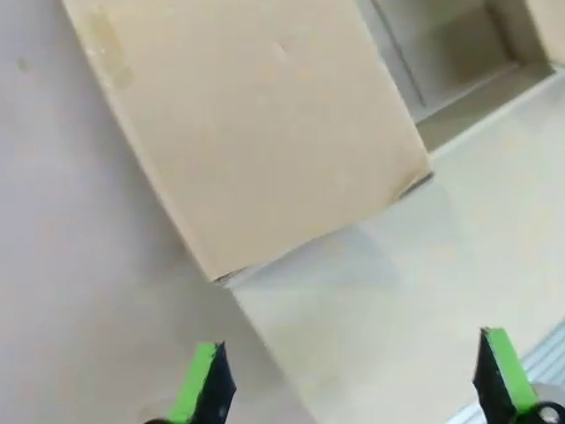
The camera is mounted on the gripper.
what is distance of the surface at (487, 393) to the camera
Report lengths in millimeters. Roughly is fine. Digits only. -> 120
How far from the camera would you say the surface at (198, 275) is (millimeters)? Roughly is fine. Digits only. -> 352
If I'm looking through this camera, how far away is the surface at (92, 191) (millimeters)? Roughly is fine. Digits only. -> 313
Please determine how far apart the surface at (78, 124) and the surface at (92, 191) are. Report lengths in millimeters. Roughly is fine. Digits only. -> 50
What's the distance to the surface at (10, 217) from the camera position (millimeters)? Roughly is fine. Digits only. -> 288
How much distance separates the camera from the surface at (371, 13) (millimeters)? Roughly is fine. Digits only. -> 301
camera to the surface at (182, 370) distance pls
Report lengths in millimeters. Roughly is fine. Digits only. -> 350
